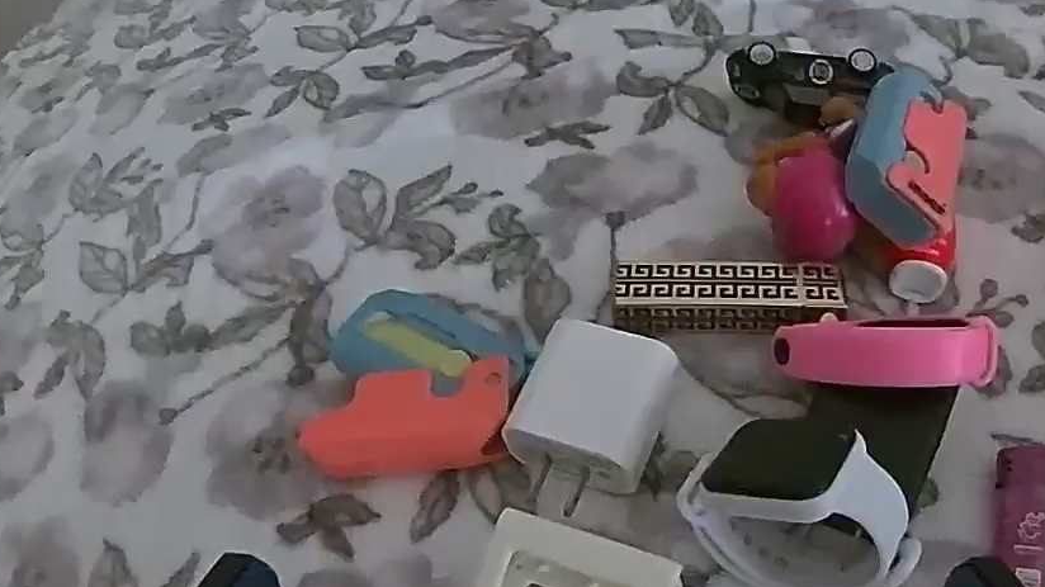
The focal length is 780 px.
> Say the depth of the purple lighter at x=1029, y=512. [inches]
About 8.1 in.
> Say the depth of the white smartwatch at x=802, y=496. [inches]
About 7.1 in.
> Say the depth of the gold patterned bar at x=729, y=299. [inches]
About 10.2 in.
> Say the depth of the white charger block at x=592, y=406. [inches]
About 9.0 in.
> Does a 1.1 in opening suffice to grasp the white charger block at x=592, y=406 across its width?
No.
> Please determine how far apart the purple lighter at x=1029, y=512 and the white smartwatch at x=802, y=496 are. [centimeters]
About 8.5 cm.
